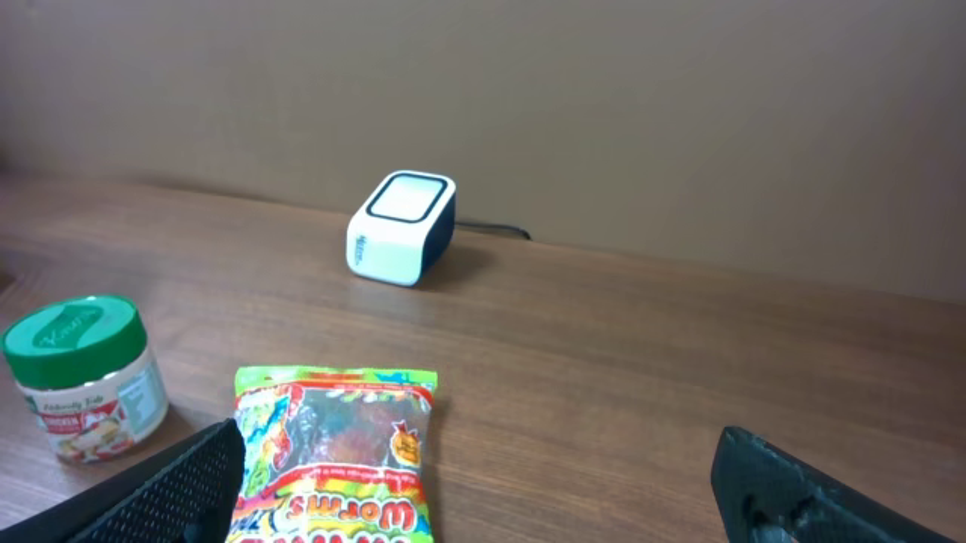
With equal real widths, which would appear narrower in the image: the white barcode scanner or the green-lidded jar? Return JSON.
Answer: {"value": "the white barcode scanner"}
After a quarter turn clockwise of the image, which of the green-lidded jar or the white barcode scanner lies closer to the right edge? Return JSON.
Answer: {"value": "the white barcode scanner"}
Which direction, left or right in the image, do you nudge the white barcode scanner to move it farther from the green-lidded jar? Return JSON.
Answer: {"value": "right"}
Which side should I shove the green-lidded jar from, right or left, so it slides out of the frame across the more distant side edge? Return JSON.
Answer: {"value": "left"}
In a camera coordinate system whose z axis points into the scene, would the white barcode scanner sit at a lower z than the green-lidded jar? Return JSON.
Answer: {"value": "no"}
